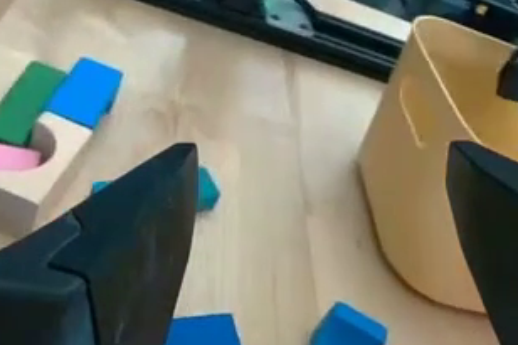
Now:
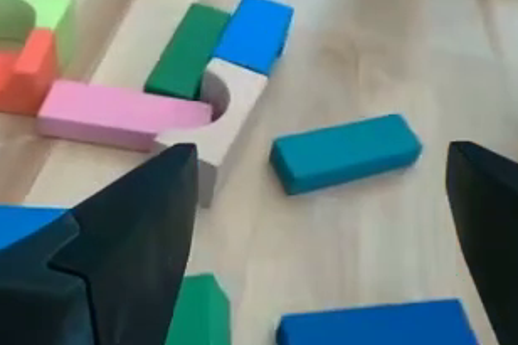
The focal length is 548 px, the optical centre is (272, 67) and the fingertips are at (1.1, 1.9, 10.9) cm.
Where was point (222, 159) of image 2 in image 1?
[43, 198]
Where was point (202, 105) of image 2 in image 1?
[30, 152]
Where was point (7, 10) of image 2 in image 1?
out of view
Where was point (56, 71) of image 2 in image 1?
out of view
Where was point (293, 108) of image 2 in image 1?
[114, 158]
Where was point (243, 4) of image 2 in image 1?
[78, 65]
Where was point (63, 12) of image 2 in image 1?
out of view
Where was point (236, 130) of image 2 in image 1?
[58, 174]
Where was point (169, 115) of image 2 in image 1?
out of view
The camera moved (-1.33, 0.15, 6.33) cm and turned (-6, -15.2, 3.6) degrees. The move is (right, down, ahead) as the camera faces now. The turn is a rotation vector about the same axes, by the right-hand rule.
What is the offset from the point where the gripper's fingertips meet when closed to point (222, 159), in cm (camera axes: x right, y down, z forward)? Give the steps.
Same point in image 1: (43, 198)
Lens distortion: small, but there's too little parallax to triangulate reliably
Depth by eye ≈ 22.0 cm
Right of the camera = (x − centre x) × depth / focal length = (222 − 272) × 22.0 / 548 = -2.0 cm
Down from the camera = (y − centre y) × depth / focal length = (159 − 67) × 22.0 / 548 = 3.7 cm
Offset = (right, down, depth) − fingertips = (-2.0, 3.7, 22.0) − (1.1, 1.9, 10.9) = (-3.1, 1.8, 11.1) cm
Between the fingers? no
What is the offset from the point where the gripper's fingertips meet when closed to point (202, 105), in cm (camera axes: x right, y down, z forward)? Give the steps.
Same point in image 1: (30, 152)
Lens distortion: small
Without the rotation = (30, 152) rotated by (6, 15.2, -3.6) degrees = (194, 99)
Parallax in x = 194 − 202 = -8 px, too small to triangulate
Depth by eye ≈ 25.8 cm
Right of the camera = (x − centre x) × depth / focal length = (202 − 272) × 25.8 / 548 = -3.3 cm
Down from the camera = (y − centre y) × depth / focal length = (105 − 67) × 25.8 / 548 = 1.8 cm
Offset = (right, down, depth) − fingertips = (-3.3, 1.8, 25.8) − (1.1, 1.9, 10.9) = (-4.4, -0.1, 14.9) cm
Between the fingers? no
